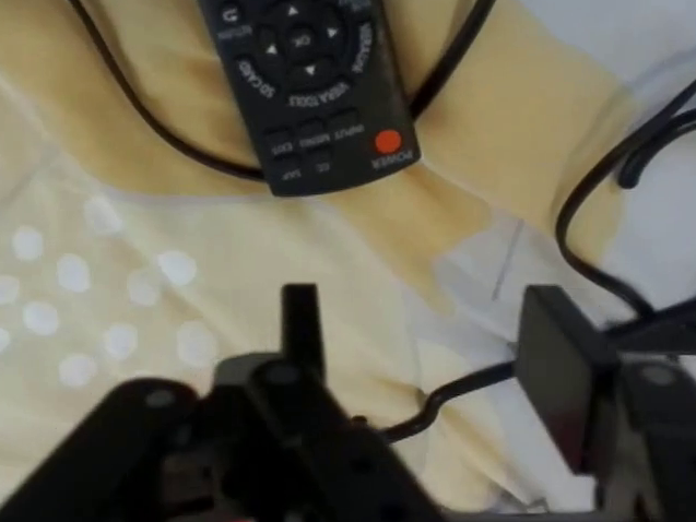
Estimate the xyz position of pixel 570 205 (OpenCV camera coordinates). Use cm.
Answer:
(7.4, -1.9, 27.6)

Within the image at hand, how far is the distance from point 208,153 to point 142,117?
0.025m

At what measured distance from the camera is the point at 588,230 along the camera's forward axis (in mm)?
295

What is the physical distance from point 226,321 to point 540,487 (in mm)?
181

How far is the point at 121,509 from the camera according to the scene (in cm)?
9.3

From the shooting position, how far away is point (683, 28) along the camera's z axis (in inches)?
9.95

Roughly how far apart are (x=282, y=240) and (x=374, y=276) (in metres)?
0.039

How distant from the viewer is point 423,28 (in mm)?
244

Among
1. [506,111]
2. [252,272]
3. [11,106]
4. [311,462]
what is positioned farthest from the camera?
[252,272]

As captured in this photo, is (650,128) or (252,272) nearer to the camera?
(650,128)

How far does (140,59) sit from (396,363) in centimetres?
15.9

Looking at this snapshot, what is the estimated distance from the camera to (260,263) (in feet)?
0.942

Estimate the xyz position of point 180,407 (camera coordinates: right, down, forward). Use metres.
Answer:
(-0.024, 0.021, 0.113)

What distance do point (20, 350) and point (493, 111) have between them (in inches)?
7.60

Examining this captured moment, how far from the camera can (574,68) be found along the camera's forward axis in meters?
0.258

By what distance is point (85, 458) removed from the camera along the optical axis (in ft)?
0.331

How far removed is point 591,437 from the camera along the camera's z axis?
0.457 ft

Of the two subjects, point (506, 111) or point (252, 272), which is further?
point (252, 272)

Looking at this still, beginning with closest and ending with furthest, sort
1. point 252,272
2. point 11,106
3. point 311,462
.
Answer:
1. point 311,462
2. point 11,106
3. point 252,272

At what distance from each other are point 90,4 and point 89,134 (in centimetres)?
4.2

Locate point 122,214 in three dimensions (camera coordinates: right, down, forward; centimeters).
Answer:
(-7.7, -1.6, 26.9)

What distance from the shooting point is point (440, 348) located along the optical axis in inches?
12.86

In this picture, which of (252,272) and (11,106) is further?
(252,272)
